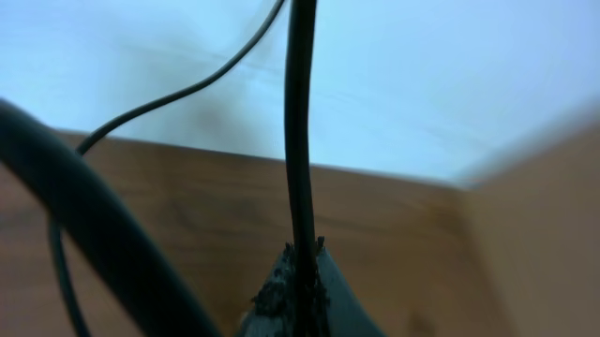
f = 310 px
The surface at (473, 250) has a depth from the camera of 56.3cm.
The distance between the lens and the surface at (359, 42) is 28.3cm.
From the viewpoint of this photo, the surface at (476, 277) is 53.0cm away.
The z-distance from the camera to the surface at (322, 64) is 29.9cm.
